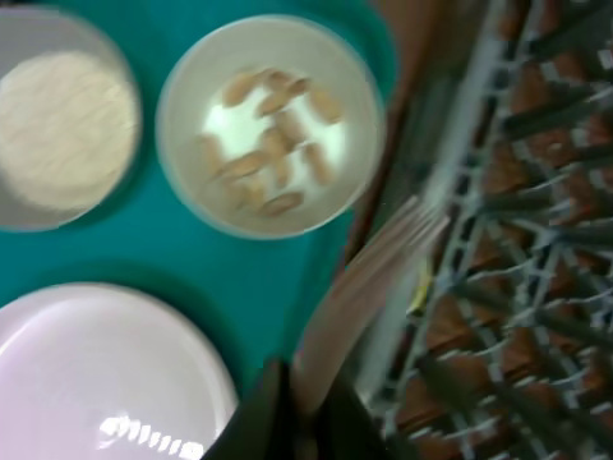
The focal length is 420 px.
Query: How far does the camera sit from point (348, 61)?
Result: The depth is 228 mm.
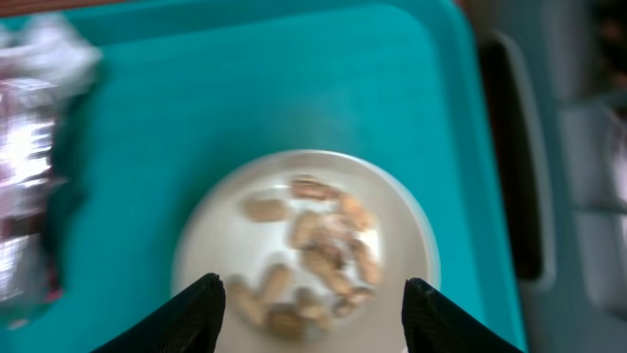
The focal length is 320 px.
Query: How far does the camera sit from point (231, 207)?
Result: The depth is 181 mm.
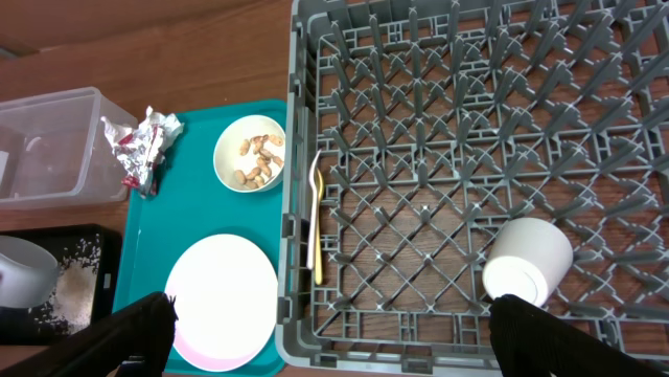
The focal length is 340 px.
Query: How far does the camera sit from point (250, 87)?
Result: The depth is 594 mm.
